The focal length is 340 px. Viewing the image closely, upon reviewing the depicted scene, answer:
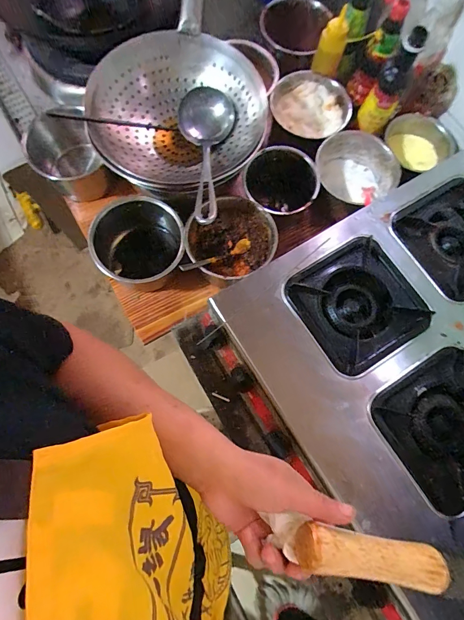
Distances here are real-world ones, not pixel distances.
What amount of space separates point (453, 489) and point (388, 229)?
394 millimetres

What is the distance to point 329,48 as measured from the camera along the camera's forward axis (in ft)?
2.093

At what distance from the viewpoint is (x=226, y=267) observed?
0.649m

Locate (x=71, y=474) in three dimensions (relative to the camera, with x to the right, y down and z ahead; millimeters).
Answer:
(-97, 99, 206)

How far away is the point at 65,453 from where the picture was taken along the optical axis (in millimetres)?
207

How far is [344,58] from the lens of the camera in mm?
656

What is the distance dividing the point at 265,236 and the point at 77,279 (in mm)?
1242

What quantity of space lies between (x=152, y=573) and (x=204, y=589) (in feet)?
0.395

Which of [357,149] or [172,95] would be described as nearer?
[172,95]

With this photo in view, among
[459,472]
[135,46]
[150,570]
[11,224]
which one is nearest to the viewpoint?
[150,570]

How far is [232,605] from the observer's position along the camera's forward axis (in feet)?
3.922

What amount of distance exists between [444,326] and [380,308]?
98 millimetres

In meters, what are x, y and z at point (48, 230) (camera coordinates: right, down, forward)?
(-0.803, -0.348, 1.518)

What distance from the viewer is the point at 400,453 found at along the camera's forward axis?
466 millimetres

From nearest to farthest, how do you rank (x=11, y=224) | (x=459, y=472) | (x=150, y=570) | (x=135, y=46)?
(x=150, y=570), (x=459, y=472), (x=135, y=46), (x=11, y=224)

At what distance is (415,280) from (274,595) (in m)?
1.230

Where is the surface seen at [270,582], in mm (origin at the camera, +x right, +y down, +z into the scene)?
(140, 967, 1191)

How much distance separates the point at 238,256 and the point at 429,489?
475 mm

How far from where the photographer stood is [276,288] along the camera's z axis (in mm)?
529

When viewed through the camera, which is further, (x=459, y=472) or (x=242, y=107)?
(x=242, y=107)

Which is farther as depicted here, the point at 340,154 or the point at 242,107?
the point at 340,154

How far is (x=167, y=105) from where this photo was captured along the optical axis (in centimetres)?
57.7

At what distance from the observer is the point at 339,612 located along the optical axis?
0.481 meters
